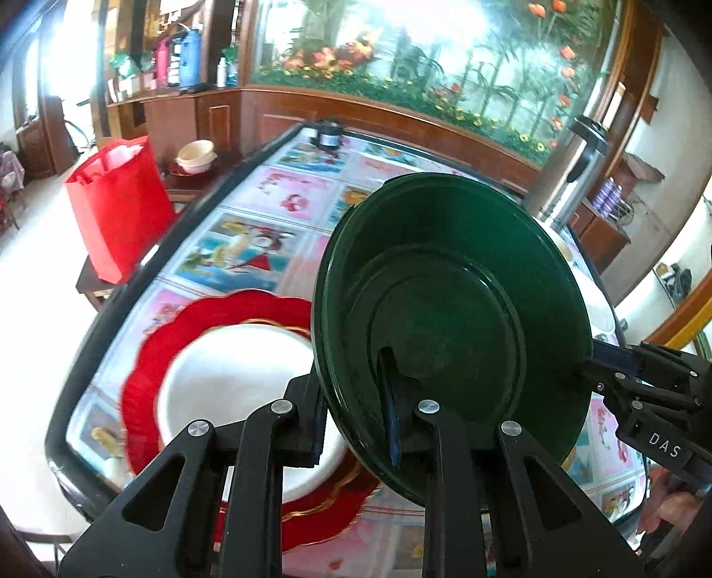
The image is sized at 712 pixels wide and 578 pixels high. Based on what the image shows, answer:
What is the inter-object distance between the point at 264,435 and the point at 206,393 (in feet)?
0.47

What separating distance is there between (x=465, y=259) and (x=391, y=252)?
5.8 centimetres

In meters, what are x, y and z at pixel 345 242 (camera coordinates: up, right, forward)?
(0.020, -0.003, 0.111)

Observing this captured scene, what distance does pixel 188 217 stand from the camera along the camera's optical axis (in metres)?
0.32

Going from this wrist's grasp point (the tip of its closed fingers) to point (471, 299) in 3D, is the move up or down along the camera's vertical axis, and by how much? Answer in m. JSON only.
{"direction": "up", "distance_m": 0.029}

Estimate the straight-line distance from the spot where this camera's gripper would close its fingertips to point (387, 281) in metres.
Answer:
0.06

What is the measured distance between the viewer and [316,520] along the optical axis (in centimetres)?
12.7

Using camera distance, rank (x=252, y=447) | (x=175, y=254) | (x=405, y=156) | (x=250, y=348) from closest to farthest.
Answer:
1. (x=252, y=447)
2. (x=250, y=348)
3. (x=175, y=254)
4. (x=405, y=156)

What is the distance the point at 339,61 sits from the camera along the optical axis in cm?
93.0

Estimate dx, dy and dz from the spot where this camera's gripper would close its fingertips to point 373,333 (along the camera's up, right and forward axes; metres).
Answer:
(0.011, 0.012, 0.021)

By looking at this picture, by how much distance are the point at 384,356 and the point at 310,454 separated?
0.06m

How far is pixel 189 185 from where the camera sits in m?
0.80

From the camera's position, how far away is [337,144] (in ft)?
1.72

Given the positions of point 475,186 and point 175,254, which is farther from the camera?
point 175,254

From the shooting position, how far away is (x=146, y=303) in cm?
23.2

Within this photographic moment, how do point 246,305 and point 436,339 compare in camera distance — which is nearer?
point 436,339

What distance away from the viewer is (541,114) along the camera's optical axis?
93.9cm

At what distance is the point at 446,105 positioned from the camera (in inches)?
40.30

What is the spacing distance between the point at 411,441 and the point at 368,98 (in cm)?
136.9

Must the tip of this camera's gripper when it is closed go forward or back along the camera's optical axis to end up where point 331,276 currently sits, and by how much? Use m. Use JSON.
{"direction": "back", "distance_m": 0.028}

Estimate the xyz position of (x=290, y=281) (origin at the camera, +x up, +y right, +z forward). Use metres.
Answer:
(0.011, -0.067, 0.292)

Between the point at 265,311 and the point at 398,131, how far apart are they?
1211 millimetres

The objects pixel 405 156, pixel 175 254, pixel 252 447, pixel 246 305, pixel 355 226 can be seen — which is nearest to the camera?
pixel 252 447

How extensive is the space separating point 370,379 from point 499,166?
1399mm

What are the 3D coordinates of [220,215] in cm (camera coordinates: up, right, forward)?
(10.4, -18.3, 33.8)

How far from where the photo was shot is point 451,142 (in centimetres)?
110.3

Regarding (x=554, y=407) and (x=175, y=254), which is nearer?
(x=554, y=407)
